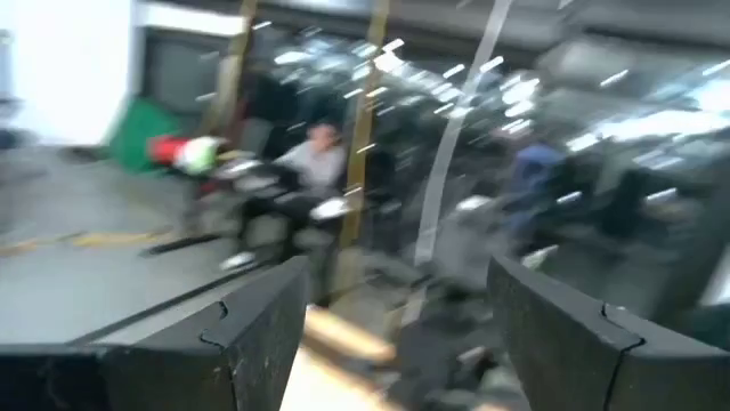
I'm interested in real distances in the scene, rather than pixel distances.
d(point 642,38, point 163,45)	4.7 meters
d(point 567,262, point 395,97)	2.1 meters
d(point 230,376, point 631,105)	3.6 meters
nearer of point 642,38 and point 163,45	point 642,38
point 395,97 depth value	3.4 meters
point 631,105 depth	2.8 meters
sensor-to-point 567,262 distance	3.1 meters
